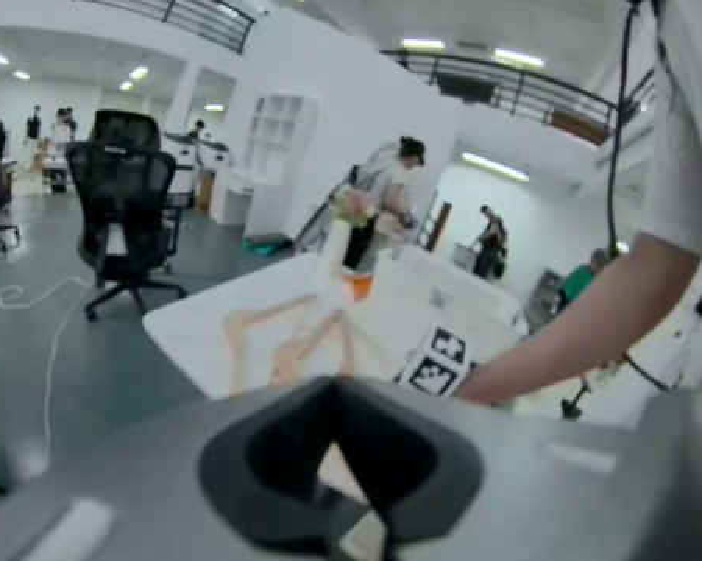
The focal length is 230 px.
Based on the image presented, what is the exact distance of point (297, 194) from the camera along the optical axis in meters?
2.775

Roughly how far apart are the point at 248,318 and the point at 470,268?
4147 millimetres

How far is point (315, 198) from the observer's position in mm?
2650

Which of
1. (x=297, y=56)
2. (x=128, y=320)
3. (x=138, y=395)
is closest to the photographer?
(x=138, y=395)

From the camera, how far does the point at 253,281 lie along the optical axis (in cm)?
63.3

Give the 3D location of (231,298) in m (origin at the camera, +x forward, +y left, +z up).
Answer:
(0.536, 0.292, -0.048)

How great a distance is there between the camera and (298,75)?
95.13 inches

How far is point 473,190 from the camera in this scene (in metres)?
3.771

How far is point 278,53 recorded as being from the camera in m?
2.488

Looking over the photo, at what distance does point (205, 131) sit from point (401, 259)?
5.286 metres

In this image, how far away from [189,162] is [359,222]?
3.358 metres

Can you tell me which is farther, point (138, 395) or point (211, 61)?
point (211, 61)

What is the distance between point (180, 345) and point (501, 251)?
399.9 centimetres

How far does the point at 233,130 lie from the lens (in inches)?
125.42

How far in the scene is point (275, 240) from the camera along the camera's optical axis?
108.47 inches

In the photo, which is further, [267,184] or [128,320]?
[267,184]

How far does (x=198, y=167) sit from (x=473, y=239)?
15.401 feet

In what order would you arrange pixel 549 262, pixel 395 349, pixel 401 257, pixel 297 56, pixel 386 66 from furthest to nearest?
pixel 549 262, pixel 297 56, pixel 386 66, pixel 401 257, pixel 395 349

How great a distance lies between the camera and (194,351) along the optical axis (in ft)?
1.206

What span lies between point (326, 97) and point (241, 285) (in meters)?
2.774

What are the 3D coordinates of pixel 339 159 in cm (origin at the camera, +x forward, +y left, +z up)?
(240.6, 11.7, 134.3)

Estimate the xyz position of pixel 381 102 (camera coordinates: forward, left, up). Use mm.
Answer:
(2033, -344, 1830)

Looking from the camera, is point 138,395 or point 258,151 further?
point 258,151
